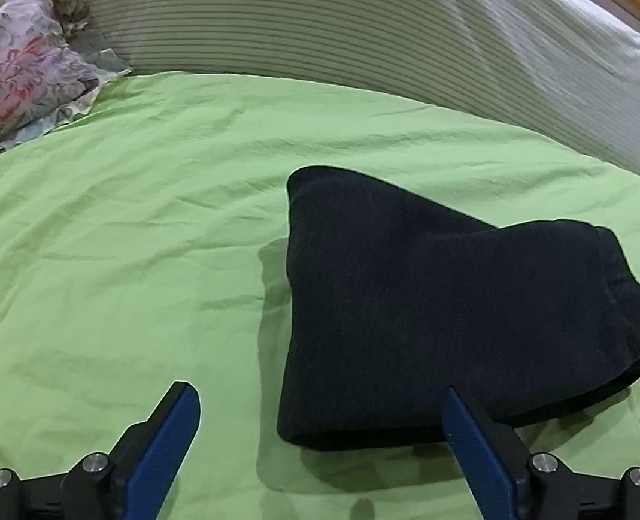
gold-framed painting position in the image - Not in frame.
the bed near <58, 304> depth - 19 cm.
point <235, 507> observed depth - 13 cm.
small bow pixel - Not in view.
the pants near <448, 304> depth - 17 cm.
